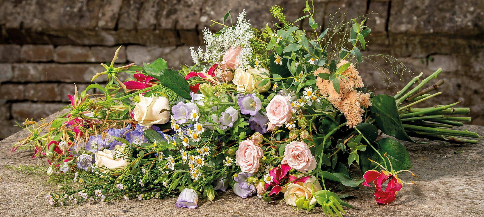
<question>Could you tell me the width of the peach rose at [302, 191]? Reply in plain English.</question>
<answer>Close to 6 centimeters.</answer>
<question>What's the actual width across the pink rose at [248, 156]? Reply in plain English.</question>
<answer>Something like 5 centimeters.</answer>
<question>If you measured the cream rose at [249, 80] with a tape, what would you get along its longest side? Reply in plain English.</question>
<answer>I'd put the cream rose at [249, 80] at 7 centimeters.</answer>
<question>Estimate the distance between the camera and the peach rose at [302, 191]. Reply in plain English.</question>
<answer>Maybe 65 centimeters.</answer>
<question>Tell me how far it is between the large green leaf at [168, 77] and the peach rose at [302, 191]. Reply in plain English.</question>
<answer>roughly 30 centimeters</answer>
